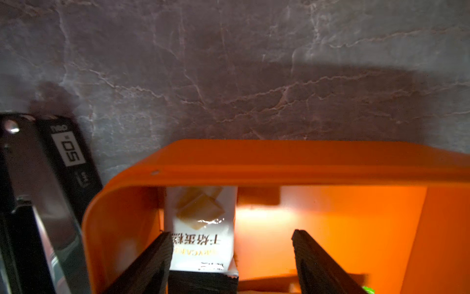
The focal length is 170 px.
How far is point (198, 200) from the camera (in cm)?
9.7
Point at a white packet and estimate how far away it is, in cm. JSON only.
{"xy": [199, 208], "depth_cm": 9.8}
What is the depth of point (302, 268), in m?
0.085
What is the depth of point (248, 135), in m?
0.108
